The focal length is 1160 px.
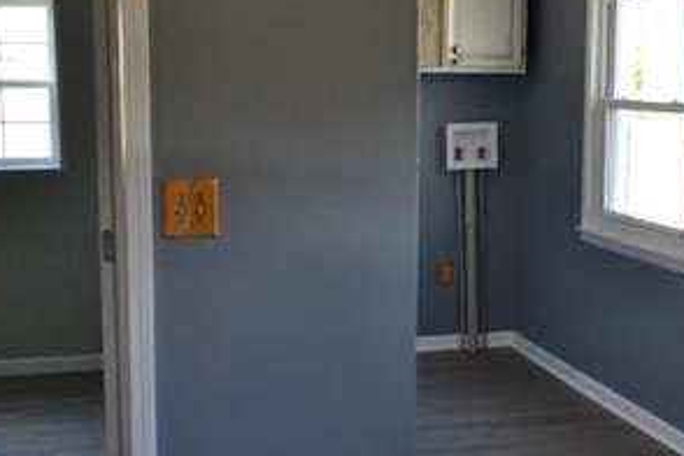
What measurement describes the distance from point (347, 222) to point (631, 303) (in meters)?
2.63

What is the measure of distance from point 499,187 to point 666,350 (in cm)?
182

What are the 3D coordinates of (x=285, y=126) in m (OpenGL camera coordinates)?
(-0.13, 0.24, -2.73)

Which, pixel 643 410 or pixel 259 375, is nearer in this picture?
pixel 259 375

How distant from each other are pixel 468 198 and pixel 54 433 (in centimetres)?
251

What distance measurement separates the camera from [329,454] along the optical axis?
9.38 ft

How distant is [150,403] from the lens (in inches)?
108

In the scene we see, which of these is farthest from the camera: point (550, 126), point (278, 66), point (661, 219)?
point (550, 126)

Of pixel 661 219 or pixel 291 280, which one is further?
pixel 661 219

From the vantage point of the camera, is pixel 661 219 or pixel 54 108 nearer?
pixel 661 219

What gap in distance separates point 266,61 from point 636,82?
2890mm

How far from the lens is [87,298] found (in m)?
6.13

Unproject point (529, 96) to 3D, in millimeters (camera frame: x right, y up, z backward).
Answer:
(1010, 708, -6197)

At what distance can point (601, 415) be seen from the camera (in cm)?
513

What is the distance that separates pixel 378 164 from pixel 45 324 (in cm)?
374

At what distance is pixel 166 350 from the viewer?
2743 millimetres

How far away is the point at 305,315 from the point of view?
281 centimetres

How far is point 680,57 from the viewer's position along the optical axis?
478cm

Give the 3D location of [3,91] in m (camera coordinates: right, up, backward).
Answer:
(-1.71, 0.69, -6.01)

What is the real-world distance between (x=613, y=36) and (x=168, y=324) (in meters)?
3.28

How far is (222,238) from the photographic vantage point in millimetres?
2737

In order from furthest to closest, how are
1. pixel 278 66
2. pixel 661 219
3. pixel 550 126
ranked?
1. pixel 550 126
2. pixel 661 219
3. pixel 278 66

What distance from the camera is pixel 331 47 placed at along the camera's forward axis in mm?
2731
